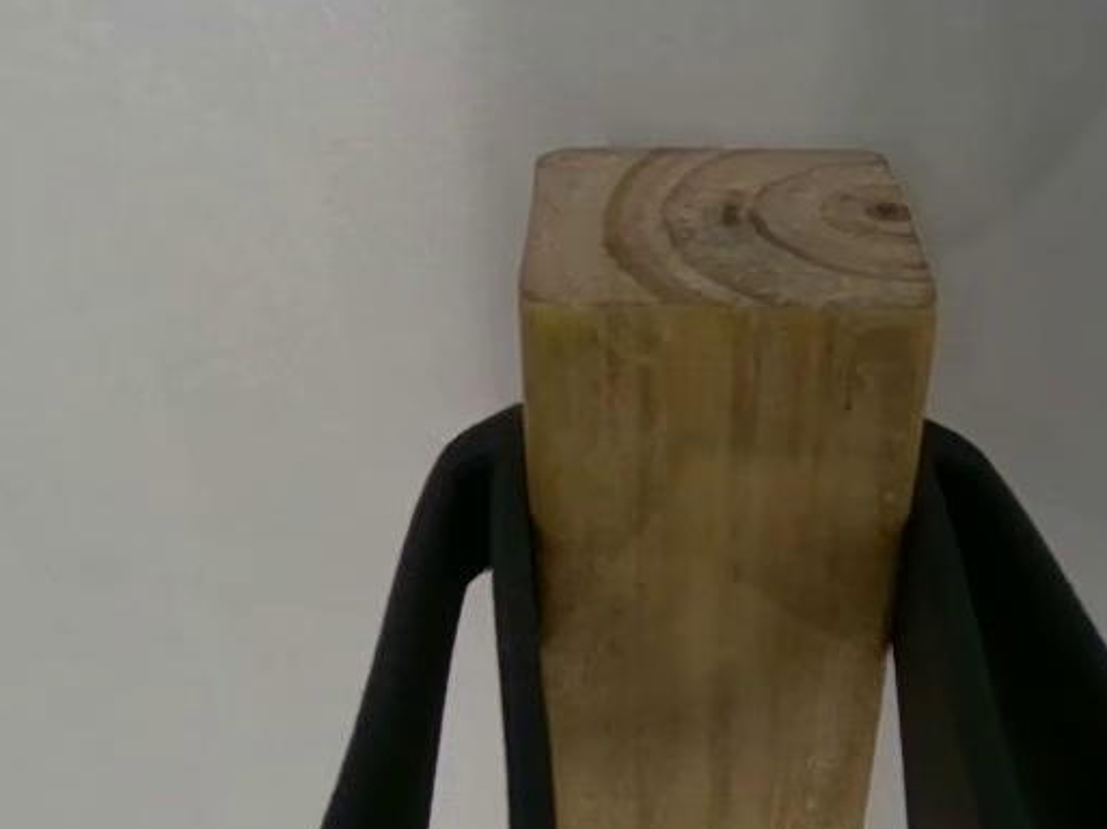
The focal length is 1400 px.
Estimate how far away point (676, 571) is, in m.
0.109
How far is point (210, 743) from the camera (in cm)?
17.9
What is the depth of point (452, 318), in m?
0.142
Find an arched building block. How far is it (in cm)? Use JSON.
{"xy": [728, 517], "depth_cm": 10.7}
